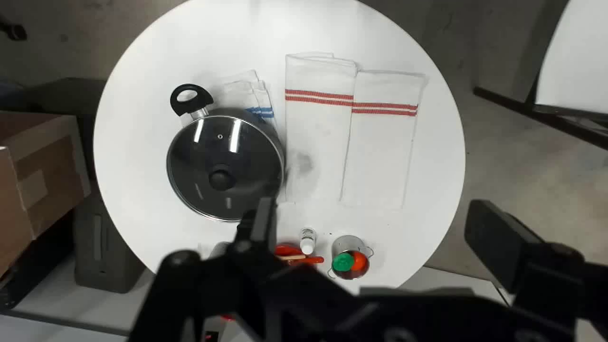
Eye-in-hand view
real distance the red bowl @ (288, 249) to the bottle @ (307, 237) (cm): 7
the red bowl @ (288, 249) compared to point (545, 118), nearer: red bowl @ (288, 249)
foreground pick, the bottle @ (307, 237) vs point (487, 68): bottle @ (307, 237)
far object point (73, 323) vs point (181, 299): point (73, 323)
point (498, 18) distance from viewpoint (cm): 130
point (560, 259)-point (209, 86) closer to camera: point (560, 259)
